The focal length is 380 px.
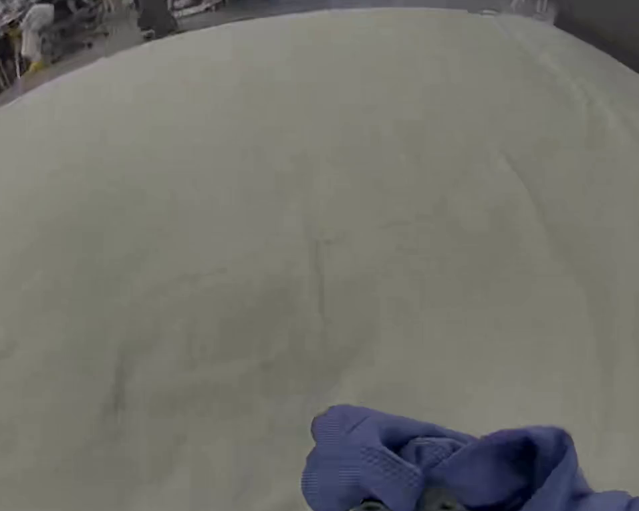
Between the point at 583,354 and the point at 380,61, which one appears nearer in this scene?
the point at 583,354

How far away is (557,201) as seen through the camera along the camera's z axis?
1.127 feet

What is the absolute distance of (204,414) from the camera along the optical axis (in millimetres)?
230

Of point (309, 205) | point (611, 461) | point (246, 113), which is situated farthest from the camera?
point (246, 113)

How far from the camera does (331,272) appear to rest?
29.7 centimetres

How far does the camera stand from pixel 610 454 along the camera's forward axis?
0.585ft

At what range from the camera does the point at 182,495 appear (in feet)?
0.641

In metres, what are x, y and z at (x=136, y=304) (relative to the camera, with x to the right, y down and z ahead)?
(-0.151, 0.035, 0.293)

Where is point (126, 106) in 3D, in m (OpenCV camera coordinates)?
(-0.325, -0.251, 0.567)

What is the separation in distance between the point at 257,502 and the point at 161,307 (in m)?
0.165

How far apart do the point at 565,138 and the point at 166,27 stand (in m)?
3.640

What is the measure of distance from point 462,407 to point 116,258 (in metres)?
0.319

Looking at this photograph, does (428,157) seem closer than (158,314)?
No

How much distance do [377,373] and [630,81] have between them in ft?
3.049

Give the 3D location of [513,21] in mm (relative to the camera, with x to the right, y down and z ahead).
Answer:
(517, -725, 908)

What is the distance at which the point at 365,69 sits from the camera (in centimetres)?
57.5

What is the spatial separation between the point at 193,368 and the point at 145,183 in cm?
24.3

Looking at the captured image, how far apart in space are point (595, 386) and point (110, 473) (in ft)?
1.142

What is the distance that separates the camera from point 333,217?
338mm

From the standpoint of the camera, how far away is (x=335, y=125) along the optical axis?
44.6 cm

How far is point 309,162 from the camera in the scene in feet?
1.303

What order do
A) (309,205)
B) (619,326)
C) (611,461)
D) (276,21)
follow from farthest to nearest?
(276,21) → (309,205) → (619,326) → (611,461)

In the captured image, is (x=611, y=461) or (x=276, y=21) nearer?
(x=611, y=461)
